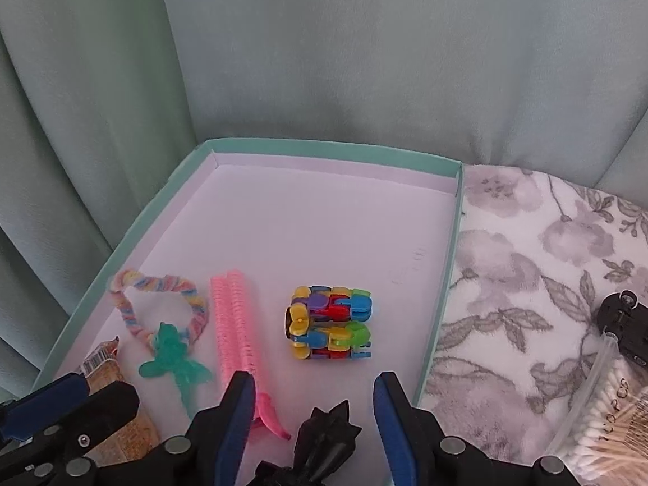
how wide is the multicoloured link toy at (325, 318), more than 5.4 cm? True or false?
False

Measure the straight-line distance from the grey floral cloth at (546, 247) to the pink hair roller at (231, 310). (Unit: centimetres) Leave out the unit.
22

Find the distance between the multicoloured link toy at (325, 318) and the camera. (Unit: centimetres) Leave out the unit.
18

